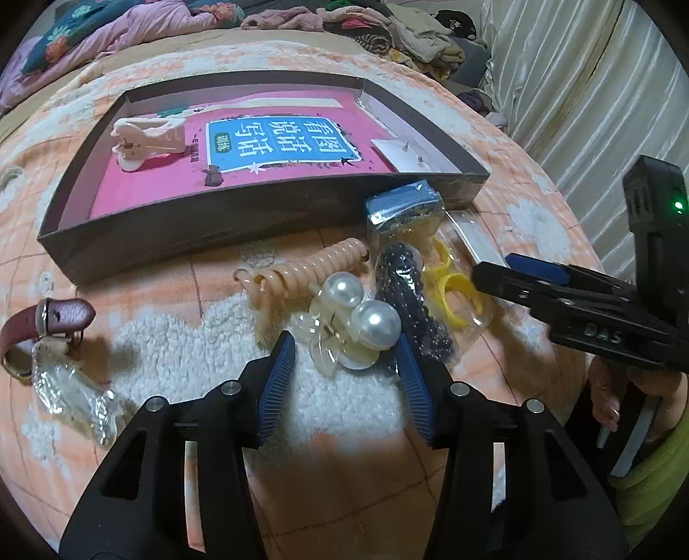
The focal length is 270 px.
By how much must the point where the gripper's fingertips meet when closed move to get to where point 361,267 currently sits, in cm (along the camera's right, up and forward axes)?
(1.0, 3.9, 2.5)

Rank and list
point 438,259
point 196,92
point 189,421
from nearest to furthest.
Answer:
point 189,421 < point 438,259 < point 196,92

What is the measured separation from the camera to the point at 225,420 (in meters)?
0.061

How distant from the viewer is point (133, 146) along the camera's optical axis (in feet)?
0.431

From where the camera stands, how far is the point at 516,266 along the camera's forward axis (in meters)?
0.186

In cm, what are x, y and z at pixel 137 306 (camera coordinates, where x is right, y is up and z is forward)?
(-10.0, -1.5, 10.0)

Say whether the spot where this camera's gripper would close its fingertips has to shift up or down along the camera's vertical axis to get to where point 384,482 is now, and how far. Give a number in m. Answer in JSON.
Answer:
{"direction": "down", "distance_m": 0.059}

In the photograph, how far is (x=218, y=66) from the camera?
1.062 feet

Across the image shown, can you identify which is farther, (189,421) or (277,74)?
(277,74)

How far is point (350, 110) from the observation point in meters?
0.279

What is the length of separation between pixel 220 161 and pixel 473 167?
204 mm

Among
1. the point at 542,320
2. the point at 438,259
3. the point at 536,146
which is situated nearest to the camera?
the point at 542,320

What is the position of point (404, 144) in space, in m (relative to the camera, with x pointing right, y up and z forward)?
(0.058, 0.124, 0.229)

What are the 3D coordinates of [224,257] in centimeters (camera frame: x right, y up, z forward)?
(-6.2, 0.9, 12.7)

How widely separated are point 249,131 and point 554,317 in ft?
0.814

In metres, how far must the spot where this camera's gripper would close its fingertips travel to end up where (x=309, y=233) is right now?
0.065

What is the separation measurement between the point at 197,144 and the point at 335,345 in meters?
0.186

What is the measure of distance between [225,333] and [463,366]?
5.10 inches

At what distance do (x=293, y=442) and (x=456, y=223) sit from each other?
166 mm

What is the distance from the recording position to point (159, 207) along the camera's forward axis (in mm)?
89

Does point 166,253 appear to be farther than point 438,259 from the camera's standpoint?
No

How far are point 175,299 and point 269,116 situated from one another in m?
0.195

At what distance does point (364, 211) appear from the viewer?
14.5cm

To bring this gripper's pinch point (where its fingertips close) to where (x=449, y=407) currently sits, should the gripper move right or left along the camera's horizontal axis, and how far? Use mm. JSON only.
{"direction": "right", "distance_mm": 34}

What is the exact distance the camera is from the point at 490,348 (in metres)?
0.146

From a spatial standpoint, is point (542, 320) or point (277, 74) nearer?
point (542, 320)

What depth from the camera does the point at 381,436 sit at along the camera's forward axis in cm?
10.5
